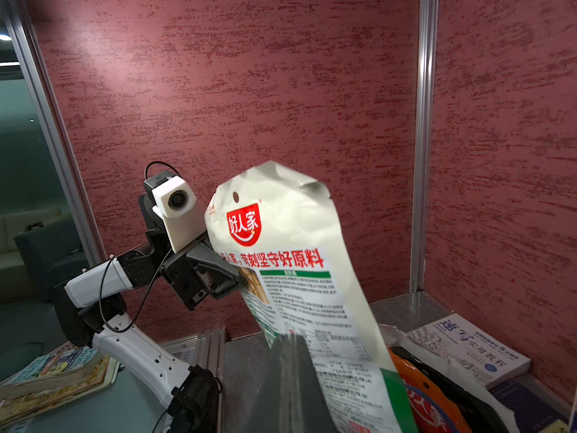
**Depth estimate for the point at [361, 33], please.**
The estimated depth of the point at [361, 33] from the camera is 673 mm.

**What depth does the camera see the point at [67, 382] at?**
Seen from the camera, the point at [67, 382] lies at a depth of 662 mm.

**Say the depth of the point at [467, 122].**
The depth of the point at [467, 122] is 638 mm.

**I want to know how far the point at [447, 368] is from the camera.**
The point at [447, 368] is at a depth of 333 mm.

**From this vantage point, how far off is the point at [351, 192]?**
From the viewpoint of this photo, the point at [351, 192] is 792 mm away.

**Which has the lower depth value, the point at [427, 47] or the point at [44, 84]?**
Between the point at [427, 47] and the point at [44, 84], the lens is nearest to the point at [44, 84].

